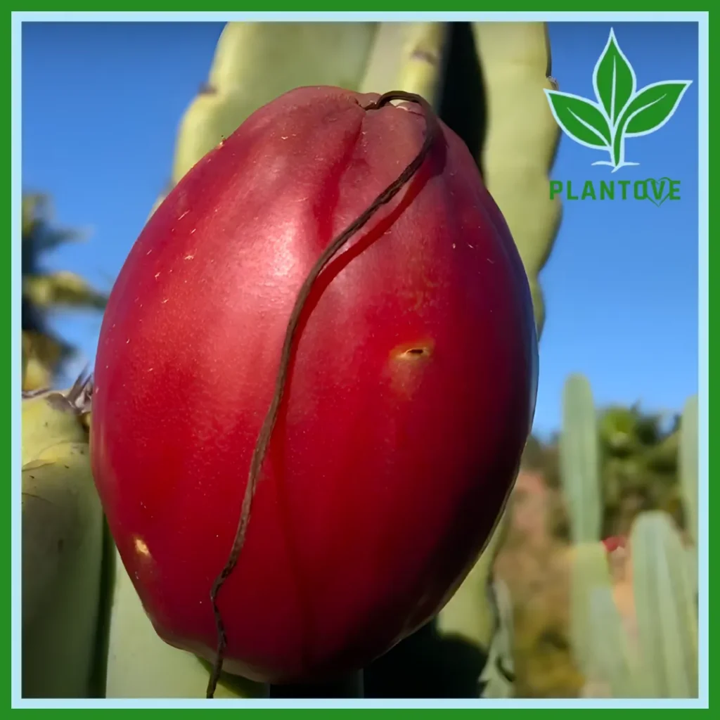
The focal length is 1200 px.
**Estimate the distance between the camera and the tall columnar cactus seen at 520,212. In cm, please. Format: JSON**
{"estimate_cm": 18.1}

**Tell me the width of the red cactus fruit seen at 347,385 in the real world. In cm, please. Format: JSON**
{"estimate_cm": 4.7}

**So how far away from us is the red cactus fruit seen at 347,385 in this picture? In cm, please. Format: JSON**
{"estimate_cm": 12.6}

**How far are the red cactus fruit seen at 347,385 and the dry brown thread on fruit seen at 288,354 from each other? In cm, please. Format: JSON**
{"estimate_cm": 0.7}

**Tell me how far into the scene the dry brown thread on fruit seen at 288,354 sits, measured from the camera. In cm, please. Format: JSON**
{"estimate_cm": 12.5}

